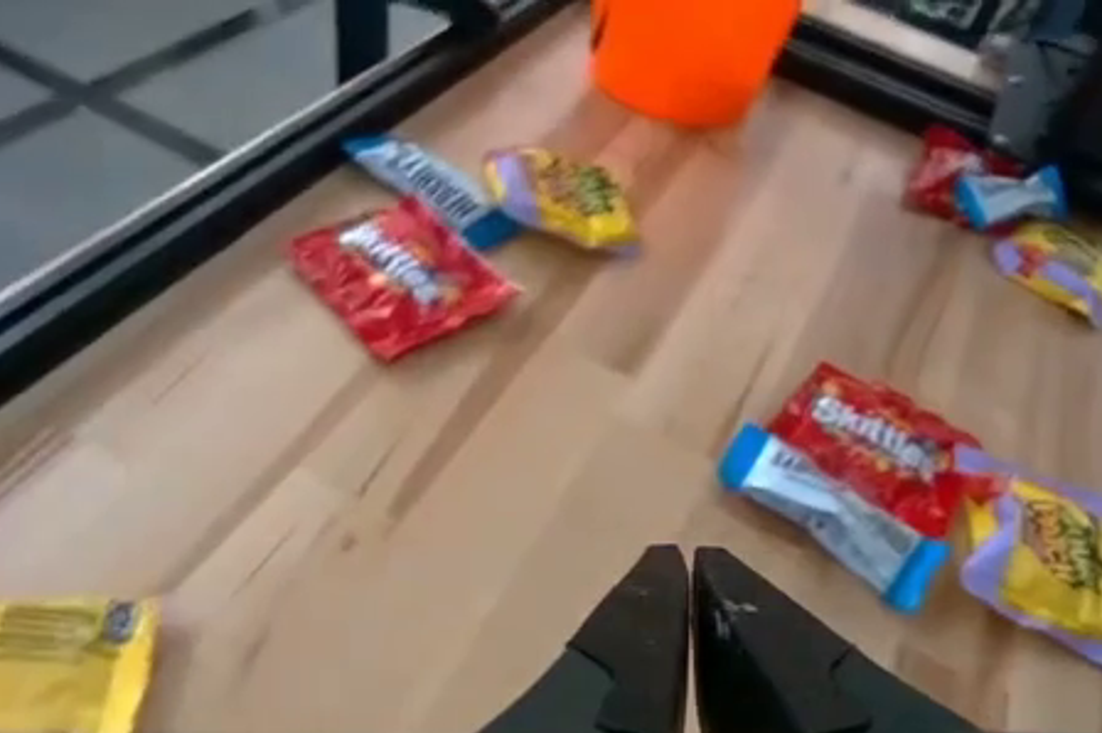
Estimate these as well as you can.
What's the depth of the red candy packet seen at <394, 271> in this frame?
(A) 34.3cm (B) 20.1cm

A

What's the depth of the orange bucket in this frame?
(A) 72.6cm (B) 45.7cm

B

What's the depth of the yellow packet seen at <562, 198> in this frame?
(A) 38.5cm (B) 12.2cm (C) 21.7cm

A

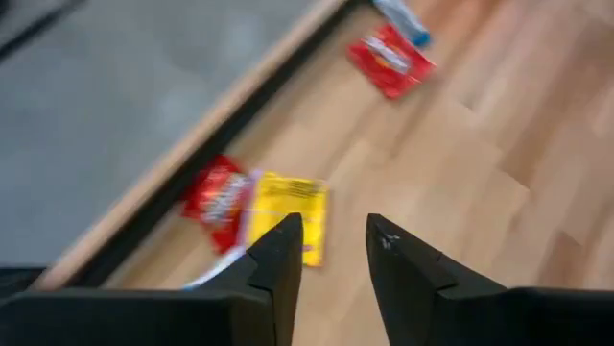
What's the depth of the red packet seen at <385, 56> in this frame?
(A) 59.4cm (B) 35.7cm (C) 21.5cm (D) 98.7cm

B

What's the depth of the yellow candy packet seen at <284, 196> in this frame?
(A) 59.7cm (B) 29.2cm

B

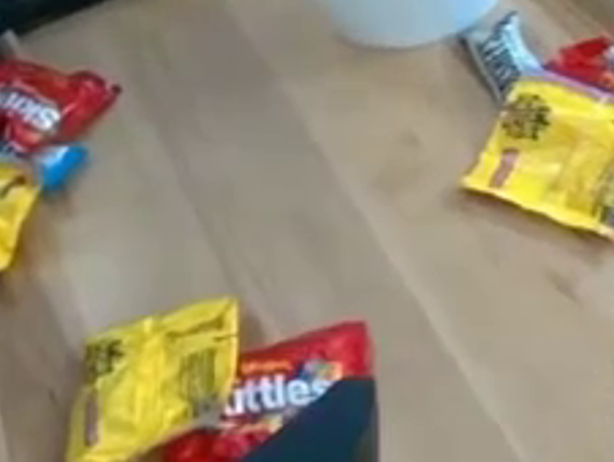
What's the depth of the yellow candy pack seen at <161, 365> in this frame?
(A) 23.0cm (B) 55.4cm (C) 35.7cm

C

